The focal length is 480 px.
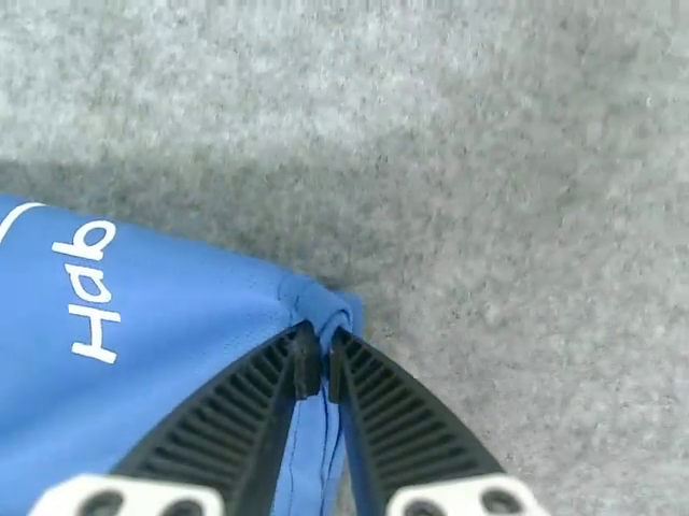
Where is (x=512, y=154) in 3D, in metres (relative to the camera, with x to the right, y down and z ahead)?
(0.066, -0.044, 0.204)

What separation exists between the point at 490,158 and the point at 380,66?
2.32 inches

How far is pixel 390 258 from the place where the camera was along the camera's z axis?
205 mm

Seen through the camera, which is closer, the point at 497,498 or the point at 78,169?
the point at 497,498

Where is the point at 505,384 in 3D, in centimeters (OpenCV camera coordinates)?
(6.7, 5.7, 21.9)

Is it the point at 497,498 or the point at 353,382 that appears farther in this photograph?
the point at 353,382

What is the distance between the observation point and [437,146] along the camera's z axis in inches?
7.89

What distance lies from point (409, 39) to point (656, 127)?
0.112 metres

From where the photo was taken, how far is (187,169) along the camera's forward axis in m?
0.193

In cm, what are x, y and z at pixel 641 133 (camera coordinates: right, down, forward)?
(12.2, -5.3, 20.8)

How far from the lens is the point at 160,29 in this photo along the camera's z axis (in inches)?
7.28

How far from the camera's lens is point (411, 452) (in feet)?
0.286

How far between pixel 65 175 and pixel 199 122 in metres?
0.056

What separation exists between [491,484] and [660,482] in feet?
0.710

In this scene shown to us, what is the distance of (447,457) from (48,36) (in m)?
0.201

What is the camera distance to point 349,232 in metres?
0.202

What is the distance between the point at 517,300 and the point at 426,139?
8.1 centimetres

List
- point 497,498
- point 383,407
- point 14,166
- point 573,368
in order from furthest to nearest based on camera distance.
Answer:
point 573,368, point 14,166, point 383,407, point 497,498

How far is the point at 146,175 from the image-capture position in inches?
7.57

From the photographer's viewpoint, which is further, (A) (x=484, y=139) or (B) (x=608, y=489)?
(B) (x=608, y=489)

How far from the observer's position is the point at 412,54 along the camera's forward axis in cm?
19.4

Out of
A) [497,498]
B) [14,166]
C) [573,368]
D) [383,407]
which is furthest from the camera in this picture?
[573,368]

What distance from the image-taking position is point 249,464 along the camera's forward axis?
84 mm
